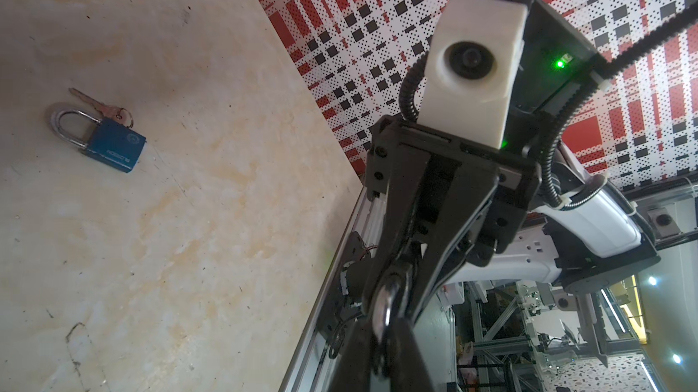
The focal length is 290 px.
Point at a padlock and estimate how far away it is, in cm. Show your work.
Pixel: (114, 144)
Opposite edges: (86, 155), (103, 118)
Size in pixels = √((103 − 86)² + (155 − 118)²) = 41 px
Actual size ≈ 3.3 cm
Distance from the camera = focal length × actual size / size in pixels = 290 × 3.3 / 41 = 23.3 cm
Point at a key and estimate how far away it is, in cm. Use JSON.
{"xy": [117, 113], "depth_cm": 27.9}
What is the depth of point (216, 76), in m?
0.404
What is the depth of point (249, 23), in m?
0.507
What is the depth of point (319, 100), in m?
0.707
